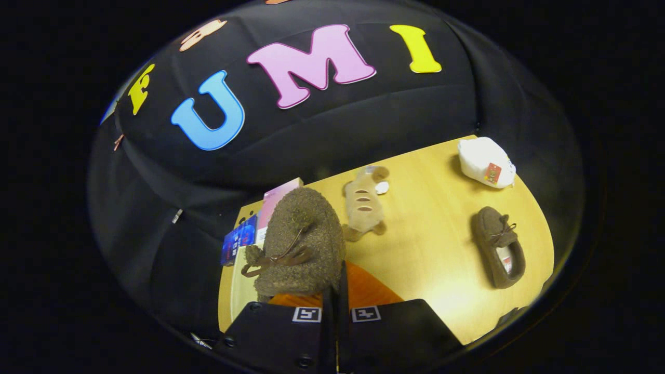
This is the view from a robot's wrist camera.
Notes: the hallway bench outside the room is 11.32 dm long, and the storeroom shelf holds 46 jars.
Camera-wise, point (447, 203) or point (237, 142), which is closer?
=> For point (447, 203) versus point (237, 142), closer to the camera is point (447, 203).
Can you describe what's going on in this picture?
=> A fisheye view shows a gripper with black and orange fingers reaching over a light wooden table, with a fuzzy brown shoe right by its fingers. Another brown shoe, a tan plush toy, a white item with a red tag and a blue packet are also on the table. Behind it hangs a dark backdrop with colourful letters.
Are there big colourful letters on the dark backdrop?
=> Yes, there are.
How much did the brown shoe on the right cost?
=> I can't tell that from the photo.
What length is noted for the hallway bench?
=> 11.32 dm
Along the viewing direction, how far away is the tan plush toy near (363, 205)? Use cm. A rough figure will do.
=> The range from the camera to the tan plush toy near (363, 205) is 43 centimetres.
